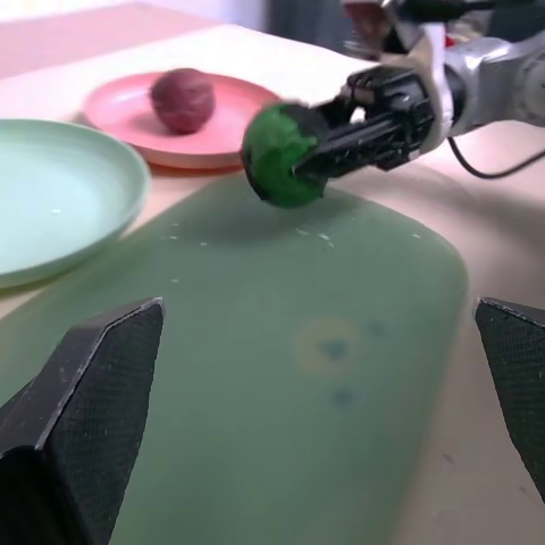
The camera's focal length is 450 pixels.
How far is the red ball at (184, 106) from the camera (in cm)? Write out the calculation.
True span ≈ 5.3 cm
Edge pixels: (176, 70), (191, 132)
Span in the image = sqrt((191 - 176)^2 + (132 - 70)^2) = 64 px
Distance = focal length * true span / span in the image = 450 * 5.3 / 64 = 37.3 cm
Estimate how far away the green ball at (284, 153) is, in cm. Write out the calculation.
True span ≈ 6.2 cm
Edge pixels: (283, 207), (285, 103)
Span in the image = sqrt((285 - 283)^2 + (207 - 103)^2) = 104 px
Distance = focal length * true span / span in the image = 450 * 6.2 / 104 = 26.8 cm
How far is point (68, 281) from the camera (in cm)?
25.8
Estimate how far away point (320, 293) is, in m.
0.273
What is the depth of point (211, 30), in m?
0.748
